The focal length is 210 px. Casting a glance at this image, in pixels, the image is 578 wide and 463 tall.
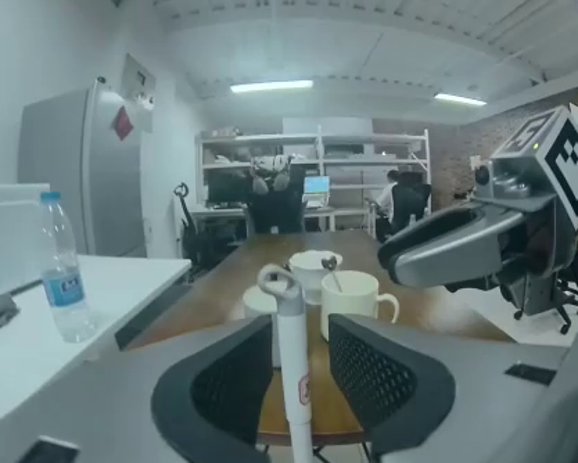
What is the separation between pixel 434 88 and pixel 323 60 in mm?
2385

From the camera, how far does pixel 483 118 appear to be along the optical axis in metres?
3.191

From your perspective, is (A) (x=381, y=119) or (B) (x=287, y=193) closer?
(B) (x=287, y=193)

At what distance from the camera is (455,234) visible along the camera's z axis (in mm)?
123

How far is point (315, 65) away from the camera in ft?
8.768

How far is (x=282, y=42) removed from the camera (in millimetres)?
2095

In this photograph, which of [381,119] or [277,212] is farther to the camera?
[381,119]

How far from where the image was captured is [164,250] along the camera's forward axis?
206.4cm

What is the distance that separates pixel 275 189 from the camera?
1.601 meters

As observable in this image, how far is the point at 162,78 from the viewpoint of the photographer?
5.596 ft

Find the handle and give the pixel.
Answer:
(291, 372)

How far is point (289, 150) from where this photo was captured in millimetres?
3925

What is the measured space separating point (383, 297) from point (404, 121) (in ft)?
15.948

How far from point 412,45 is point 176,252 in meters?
4.107

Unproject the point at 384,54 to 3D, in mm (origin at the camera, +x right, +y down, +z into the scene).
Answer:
(1384, -2539, 2227)

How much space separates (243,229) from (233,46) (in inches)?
101.76

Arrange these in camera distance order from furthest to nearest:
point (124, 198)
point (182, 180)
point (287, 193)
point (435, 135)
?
point (435, 135) → point (182, 180) → point (287, 193) → point (124, 198)

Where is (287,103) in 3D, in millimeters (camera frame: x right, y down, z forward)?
(-43, -2398, 3483)
